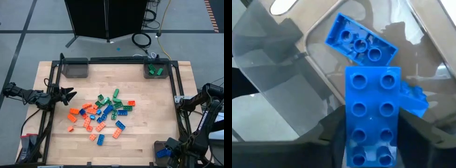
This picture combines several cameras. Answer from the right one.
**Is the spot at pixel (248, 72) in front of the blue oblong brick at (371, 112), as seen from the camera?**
Nope

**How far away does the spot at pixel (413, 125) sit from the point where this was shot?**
Approx. 0.071m

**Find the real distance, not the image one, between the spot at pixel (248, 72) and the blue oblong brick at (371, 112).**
Approx. 0.098m

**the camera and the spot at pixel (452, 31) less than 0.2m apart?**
Yep

